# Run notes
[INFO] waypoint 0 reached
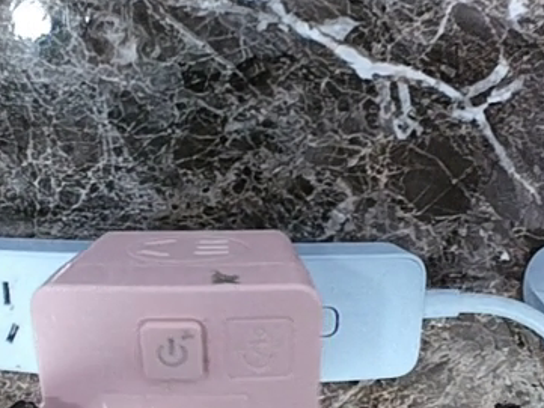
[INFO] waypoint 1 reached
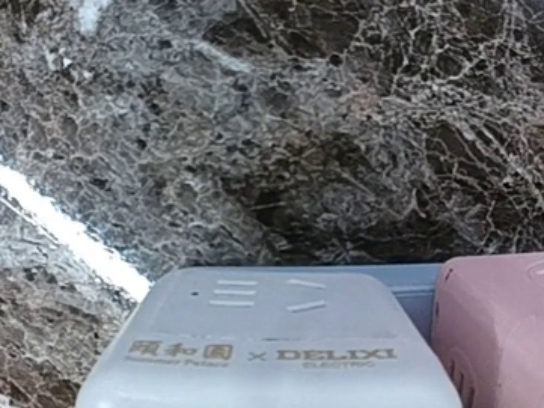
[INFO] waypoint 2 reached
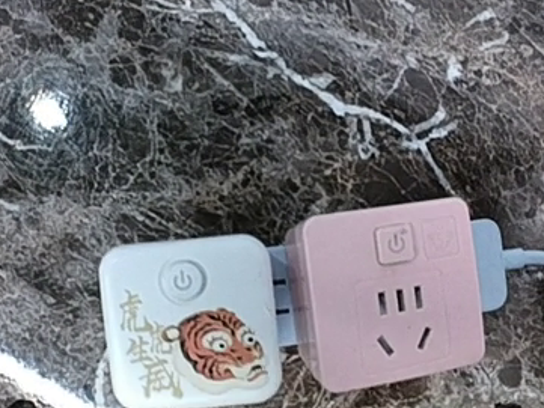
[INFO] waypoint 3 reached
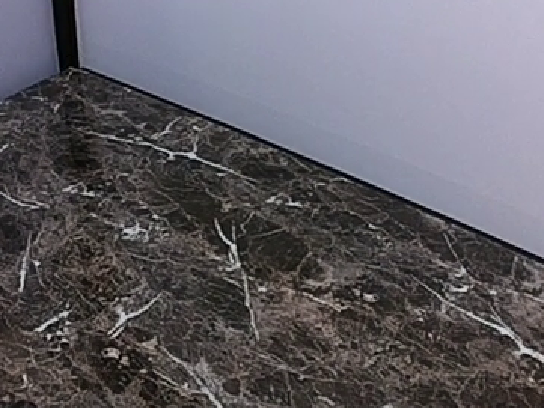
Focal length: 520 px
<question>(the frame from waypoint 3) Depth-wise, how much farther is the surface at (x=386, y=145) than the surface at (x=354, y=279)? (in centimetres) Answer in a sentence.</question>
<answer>The surface at (x=386, y=145) is farther by 11.8cm.</answer>
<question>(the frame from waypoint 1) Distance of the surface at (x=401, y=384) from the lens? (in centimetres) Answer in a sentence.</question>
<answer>It's roughly 6.6cm from the lens.</answer>
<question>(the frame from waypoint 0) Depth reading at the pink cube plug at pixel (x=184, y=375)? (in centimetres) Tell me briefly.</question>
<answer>About 9.8cm from the camera.</answer>
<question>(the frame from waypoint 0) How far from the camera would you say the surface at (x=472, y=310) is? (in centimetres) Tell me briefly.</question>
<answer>Estimated at 17.4cm.</answer>
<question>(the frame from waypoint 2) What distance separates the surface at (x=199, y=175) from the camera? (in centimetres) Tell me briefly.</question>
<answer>25.2cm.</answer>
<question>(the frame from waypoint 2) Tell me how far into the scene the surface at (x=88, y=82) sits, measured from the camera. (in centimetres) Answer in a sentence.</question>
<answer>It's about 25.4cm away.</answer>
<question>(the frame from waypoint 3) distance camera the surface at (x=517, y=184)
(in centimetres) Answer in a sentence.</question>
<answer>That's 57.5cm.</answer>
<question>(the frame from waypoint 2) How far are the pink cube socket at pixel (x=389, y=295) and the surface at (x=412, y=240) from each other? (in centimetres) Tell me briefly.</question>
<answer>About 2.0cm, straight-line.</answer>
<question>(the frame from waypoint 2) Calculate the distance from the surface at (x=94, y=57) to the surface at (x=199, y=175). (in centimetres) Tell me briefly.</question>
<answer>Estimated: 8.6cm.</answer>
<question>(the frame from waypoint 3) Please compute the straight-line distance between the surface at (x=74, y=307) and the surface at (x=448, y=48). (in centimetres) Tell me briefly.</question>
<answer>About 48.2cm apart.</answer>
